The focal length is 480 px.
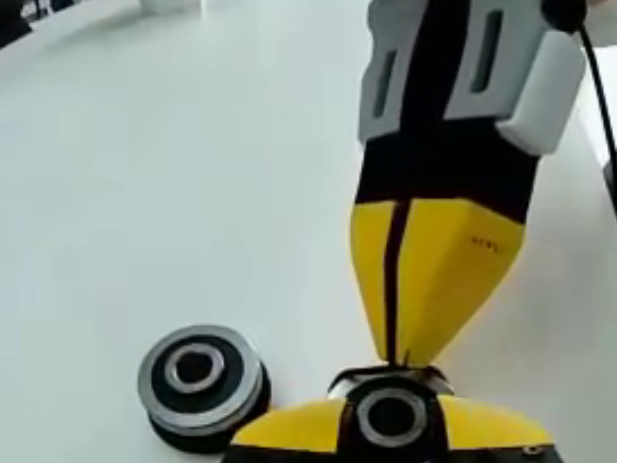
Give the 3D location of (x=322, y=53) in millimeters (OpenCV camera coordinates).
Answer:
(9, -177, 454)

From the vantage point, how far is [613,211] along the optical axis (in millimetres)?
210

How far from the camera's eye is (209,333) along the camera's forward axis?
160 millimetres

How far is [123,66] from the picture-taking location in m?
0.504

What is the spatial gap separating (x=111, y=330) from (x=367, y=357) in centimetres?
10.7

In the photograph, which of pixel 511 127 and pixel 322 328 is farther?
pixel 322 328

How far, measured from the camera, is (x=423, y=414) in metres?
0.126

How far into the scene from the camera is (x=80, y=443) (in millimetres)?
147

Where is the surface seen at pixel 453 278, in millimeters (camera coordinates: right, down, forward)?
(39, 13, 125)

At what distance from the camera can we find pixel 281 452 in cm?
8.8

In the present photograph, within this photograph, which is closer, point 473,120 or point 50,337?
point 473,120

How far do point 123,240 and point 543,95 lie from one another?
8.22 inches

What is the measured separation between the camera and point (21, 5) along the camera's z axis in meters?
0.848

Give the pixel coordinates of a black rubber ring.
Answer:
(389, 425)

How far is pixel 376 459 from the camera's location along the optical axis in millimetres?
119

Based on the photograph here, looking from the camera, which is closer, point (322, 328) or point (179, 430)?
point (179, 430)

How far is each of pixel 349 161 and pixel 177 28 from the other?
48.0 centimetres

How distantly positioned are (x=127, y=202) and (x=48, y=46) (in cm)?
62.3
